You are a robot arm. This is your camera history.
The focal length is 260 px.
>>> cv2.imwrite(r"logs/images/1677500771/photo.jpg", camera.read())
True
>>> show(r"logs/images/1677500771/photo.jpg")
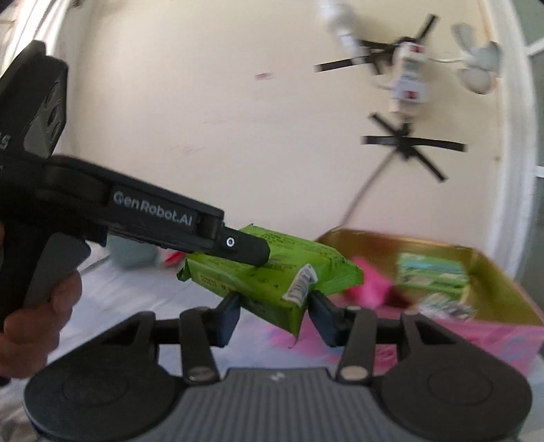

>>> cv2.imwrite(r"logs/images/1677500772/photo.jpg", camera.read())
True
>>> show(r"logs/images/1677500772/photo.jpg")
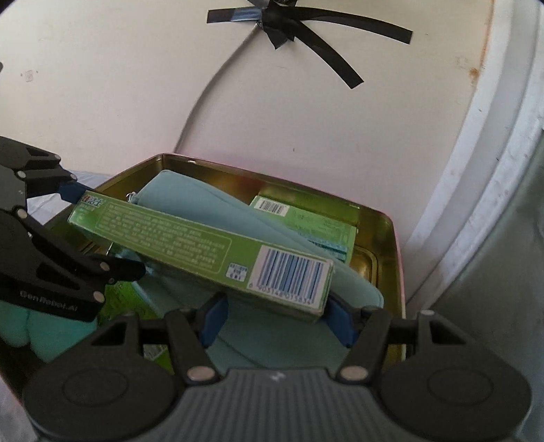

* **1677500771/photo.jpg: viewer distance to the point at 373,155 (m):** 0.474
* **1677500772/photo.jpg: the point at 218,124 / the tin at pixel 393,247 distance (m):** 0.226
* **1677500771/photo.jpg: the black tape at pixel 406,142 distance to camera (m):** 0.445
